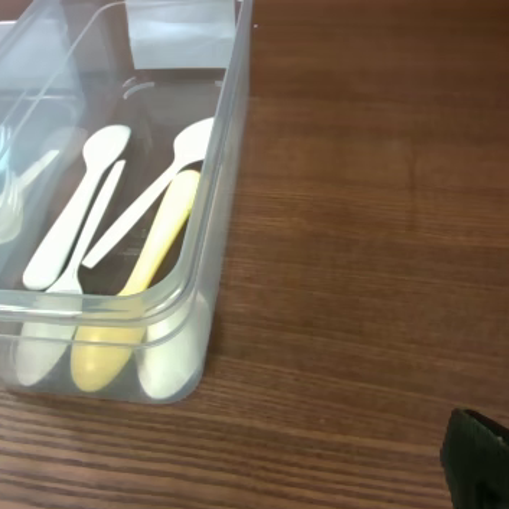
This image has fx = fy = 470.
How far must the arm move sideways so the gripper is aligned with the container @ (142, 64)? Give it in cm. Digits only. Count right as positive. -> -6.8
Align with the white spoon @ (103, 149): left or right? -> left
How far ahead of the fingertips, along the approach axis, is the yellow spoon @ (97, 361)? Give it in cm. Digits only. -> 7.9
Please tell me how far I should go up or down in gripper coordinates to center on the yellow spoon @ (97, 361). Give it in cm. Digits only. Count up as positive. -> -4.3
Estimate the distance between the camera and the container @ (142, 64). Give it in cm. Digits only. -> 41.0
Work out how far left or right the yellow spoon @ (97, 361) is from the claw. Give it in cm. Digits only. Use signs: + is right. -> -4.7
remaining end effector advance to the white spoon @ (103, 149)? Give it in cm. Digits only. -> 27.4
